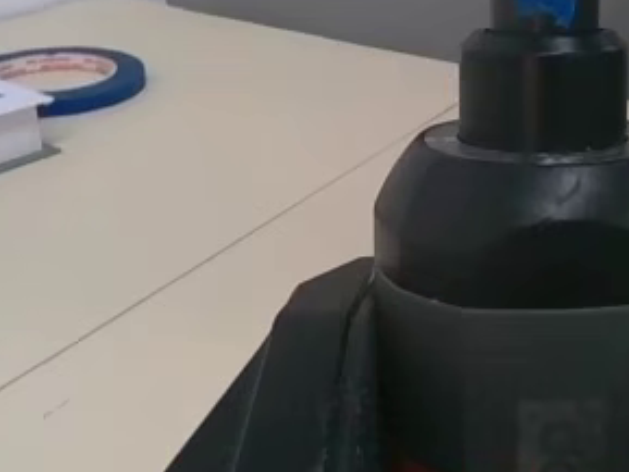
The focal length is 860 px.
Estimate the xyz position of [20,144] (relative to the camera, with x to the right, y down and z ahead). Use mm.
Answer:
(-145, -46, 459)

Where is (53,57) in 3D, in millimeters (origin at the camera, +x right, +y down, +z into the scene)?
(-167, -117, 589)

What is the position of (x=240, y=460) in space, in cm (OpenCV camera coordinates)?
(-0.5, 1.7, 6.6)

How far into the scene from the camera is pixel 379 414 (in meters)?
0.08

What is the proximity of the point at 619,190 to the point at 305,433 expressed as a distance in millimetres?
32

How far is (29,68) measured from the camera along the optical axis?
571 mm

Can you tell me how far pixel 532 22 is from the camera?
0.07 metres

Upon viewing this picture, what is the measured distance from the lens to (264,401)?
70 mm

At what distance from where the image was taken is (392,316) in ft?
0.26

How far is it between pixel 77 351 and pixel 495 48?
0.865 ft

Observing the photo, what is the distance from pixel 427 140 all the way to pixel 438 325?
19 millimetres

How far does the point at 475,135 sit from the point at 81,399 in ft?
0.78

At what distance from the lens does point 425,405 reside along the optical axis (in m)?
0.08

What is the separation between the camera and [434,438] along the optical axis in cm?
7.9

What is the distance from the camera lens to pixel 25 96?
464 mm

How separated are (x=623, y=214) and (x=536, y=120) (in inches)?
0.45

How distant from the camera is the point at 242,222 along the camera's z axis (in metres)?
0.39
